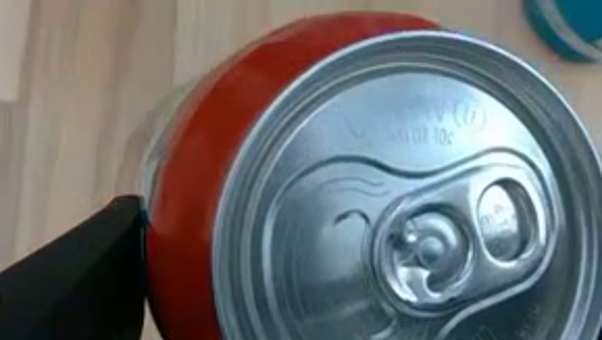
The camera's distance to the point at (x=588, y=322) comes out to 8.9 cm.
From where the picture was taken, the red can at (x=384, y=247) is about 8.2 cm away.
From the viewpoint of this photo, the point at (x=253, y=207) is 7.9 cm away.
